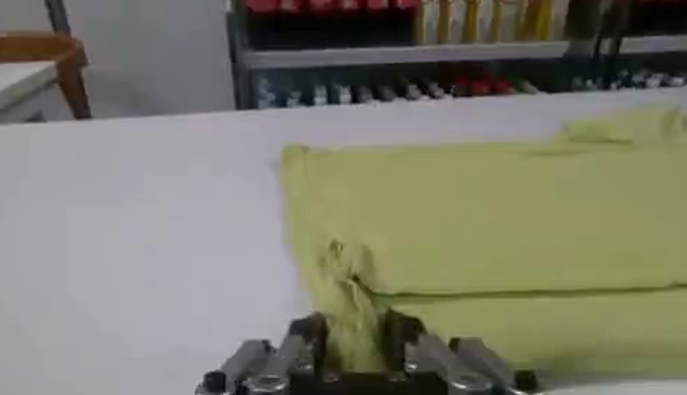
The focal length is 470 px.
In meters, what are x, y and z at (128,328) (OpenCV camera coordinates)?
(-0.109, 0.067, 0.231)

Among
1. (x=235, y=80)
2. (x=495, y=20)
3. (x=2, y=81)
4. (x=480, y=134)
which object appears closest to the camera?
(x=480, y=134)

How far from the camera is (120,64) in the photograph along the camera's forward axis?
1732 mm

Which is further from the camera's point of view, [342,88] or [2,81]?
[342,88]

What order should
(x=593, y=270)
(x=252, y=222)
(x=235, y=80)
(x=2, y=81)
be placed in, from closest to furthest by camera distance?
(x=593, y=270) → (x=252, y=222) → (x=2, y=81) → (x=235, y=80)

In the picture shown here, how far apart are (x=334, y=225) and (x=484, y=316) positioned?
0.120 m

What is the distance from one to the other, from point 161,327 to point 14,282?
0.352ft

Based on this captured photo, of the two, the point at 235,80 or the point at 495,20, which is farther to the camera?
the point at 495,20

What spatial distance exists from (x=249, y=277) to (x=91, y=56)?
5.824ft

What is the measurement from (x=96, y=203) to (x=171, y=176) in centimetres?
6.4

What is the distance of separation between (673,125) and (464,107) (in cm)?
21.0

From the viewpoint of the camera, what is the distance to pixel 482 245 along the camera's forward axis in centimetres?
30.3

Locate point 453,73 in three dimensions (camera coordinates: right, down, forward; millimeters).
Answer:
(342, -389, 1500)

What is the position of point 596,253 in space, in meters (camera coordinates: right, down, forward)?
(0.156, 0.035, 0.292)

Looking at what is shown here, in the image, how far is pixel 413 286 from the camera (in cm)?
26.4

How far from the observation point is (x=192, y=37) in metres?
1.718

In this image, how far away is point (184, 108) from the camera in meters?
1.836

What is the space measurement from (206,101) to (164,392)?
175.5cm

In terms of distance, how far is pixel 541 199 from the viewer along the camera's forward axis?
14.04 inches

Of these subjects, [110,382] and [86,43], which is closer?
[110,382]

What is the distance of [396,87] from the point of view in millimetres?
1490

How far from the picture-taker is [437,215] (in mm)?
336

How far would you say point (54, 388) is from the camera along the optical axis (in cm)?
19.8
